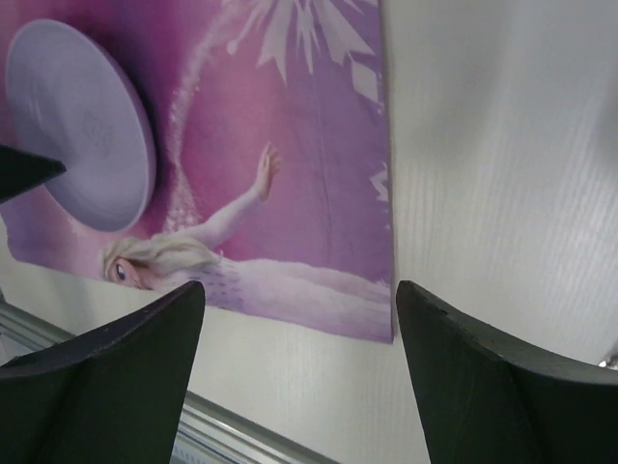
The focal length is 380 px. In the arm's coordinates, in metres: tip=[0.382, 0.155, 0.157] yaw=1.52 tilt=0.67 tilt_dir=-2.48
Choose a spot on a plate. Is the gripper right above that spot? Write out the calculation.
Plate: at (75, 106)
Going straight down, the gripper lands at: (392, 199)
Gap right in the picture ~ -0.323 m
Gap up in the picture ~ 0.052 m
Picture right, in the arm's axes = (cos(yaw), sin(yaw)) = (cos(1.52), sin(1.52)) = (0.051, 0.999)
Picture up, in the arm's axes = (-sin(yaw), cos(yaw)) = (-0.999, 0.051)
Move = gap right * picture right + gap up * picture up = -0.323 * (0.051, 0.999) + 0.052 * (-0.999, 0.051) = (-0.068, -0.320) m
Target = tip + move = (0.382, 0.155) + (-0.068, -0.320) = (0.314, -0.165) m
Distance to move = sqrt((-0.068)**2 + (-0.320)**2) = 0.327 m
Lined up (within 0.02 m)? 0.327 >= 0.02, so no
